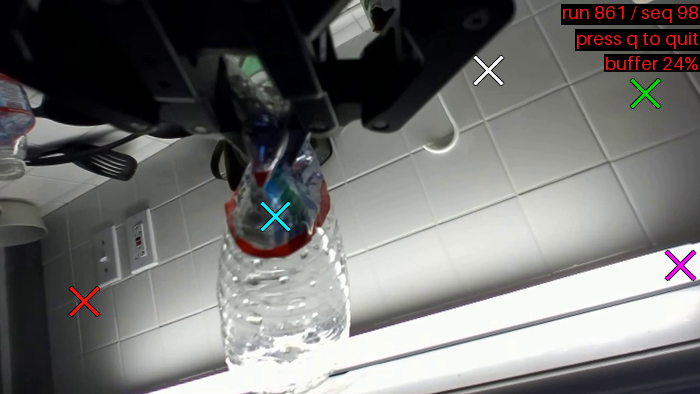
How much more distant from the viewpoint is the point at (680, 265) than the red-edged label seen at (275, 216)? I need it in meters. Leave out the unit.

0.244

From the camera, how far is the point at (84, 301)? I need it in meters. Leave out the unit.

0.838

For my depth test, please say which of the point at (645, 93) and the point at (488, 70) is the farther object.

point at (488, 70)

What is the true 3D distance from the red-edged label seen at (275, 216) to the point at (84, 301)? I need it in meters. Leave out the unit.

0.891

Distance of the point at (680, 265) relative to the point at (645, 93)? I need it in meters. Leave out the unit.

0.228

